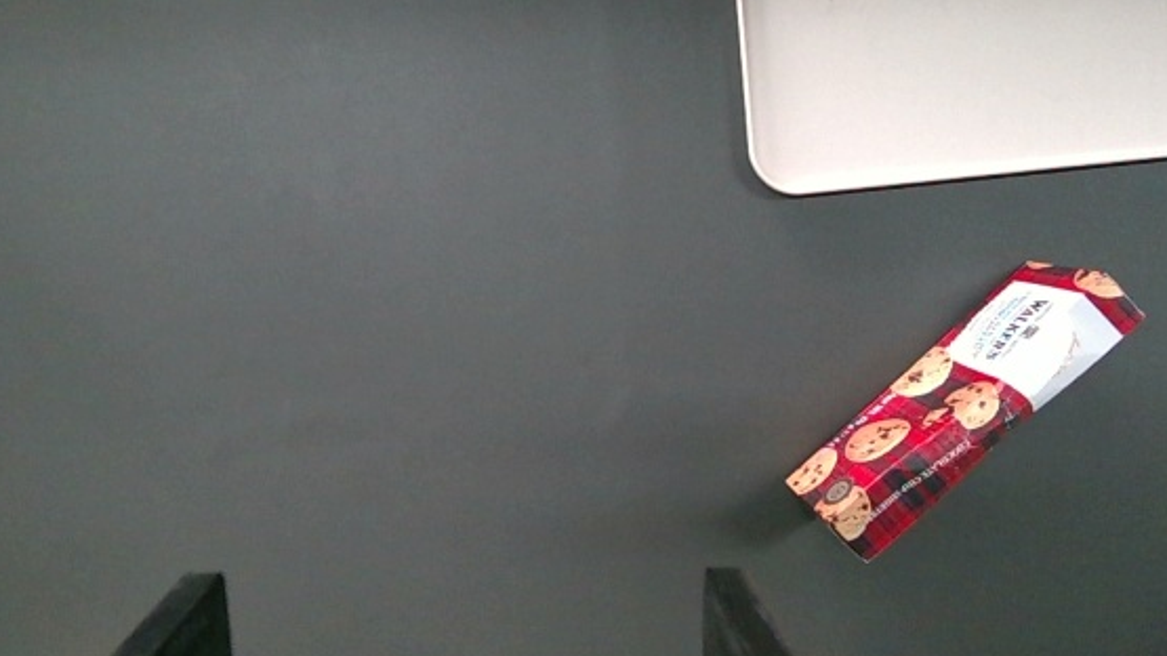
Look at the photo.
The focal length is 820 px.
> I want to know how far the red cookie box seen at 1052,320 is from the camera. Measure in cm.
51 centimeters
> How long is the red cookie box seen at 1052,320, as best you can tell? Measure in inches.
9 inches
